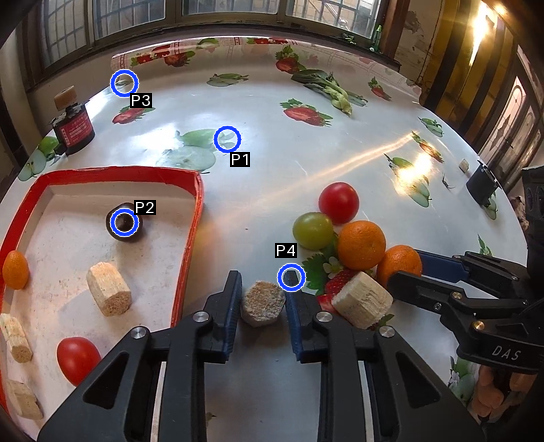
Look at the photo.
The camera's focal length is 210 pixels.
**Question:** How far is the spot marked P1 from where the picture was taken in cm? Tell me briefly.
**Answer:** Estimated at 21.3 cm.

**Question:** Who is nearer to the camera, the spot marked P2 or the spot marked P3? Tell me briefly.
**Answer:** Should be the spot marked P2.

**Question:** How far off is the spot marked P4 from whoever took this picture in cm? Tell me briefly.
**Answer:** Roughly 11.8 cm.

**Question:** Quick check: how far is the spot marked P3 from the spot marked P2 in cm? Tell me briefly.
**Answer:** Around 44.9 cm, point to point.

